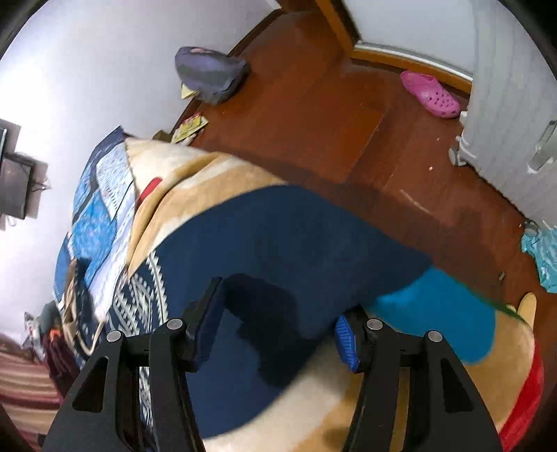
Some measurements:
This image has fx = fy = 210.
Q1. For this image, determine the depth of the grey bag at (209,71). Report lengths in inches.
A1. Approximately 37.6 inches.

Q2. Tell me the distance between the wooden floor at (331,115) and the spot at (179,308). Report lengths in inches.
A2. Approximately 30.6 inches.

Q3. What's the distance from my viewpoint to the pink clog at (430,94), in inches?
A3. Approximately 17.6 inches.

Q4. By what amount is the spot at (151,123) deeper than the spot at (151,150), in inches?
A4. Approximately 29.2 inches.

Q5. Which lies at a shorter distance from the camera: the wooden floor at (331,115) or the beige blanket at (313,410)?
A5. The beige blanket.

Q6. How far back is the spot at (155,86) relative to the spot at (401,105), as seen by the camera, in inches?
A6. Approximately 18.4 inches.

